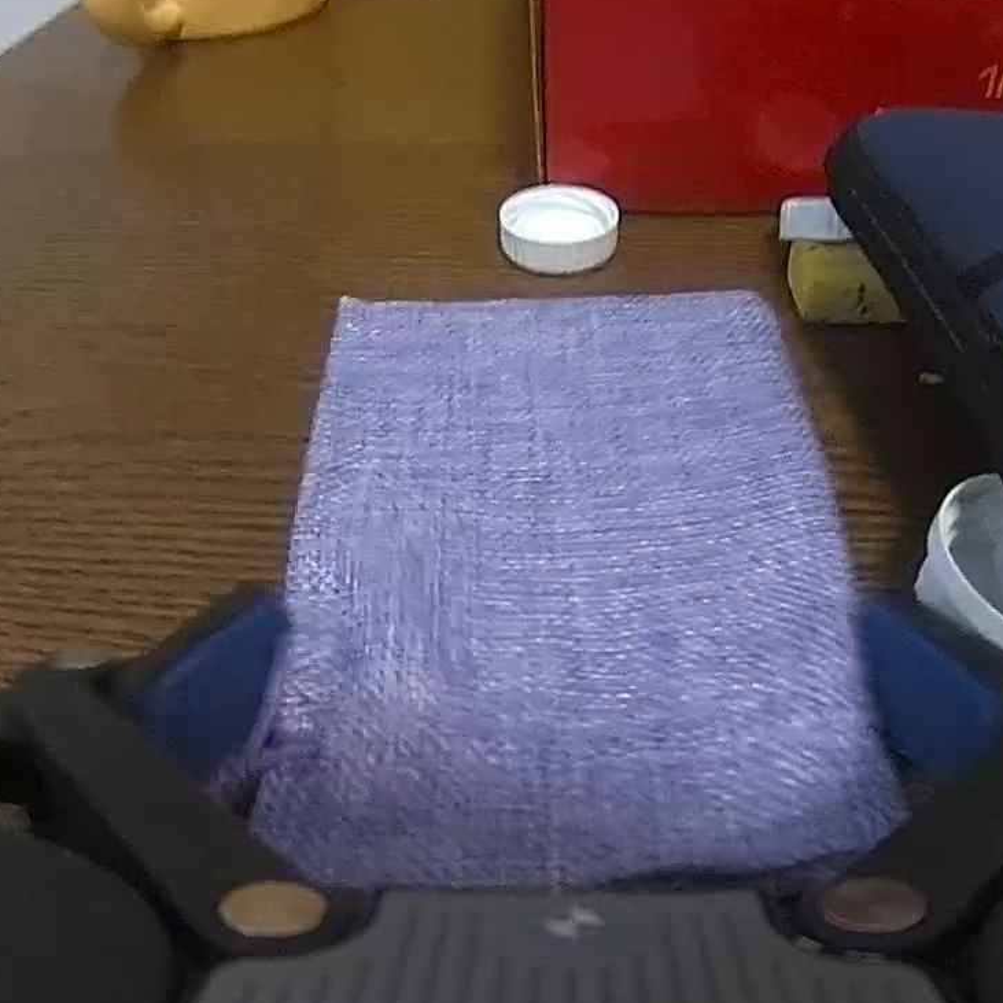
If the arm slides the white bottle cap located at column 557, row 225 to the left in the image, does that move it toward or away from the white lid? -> Away from
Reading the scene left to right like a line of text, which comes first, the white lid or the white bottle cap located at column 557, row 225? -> The white bottle cap
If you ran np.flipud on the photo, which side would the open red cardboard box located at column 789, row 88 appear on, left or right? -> Right
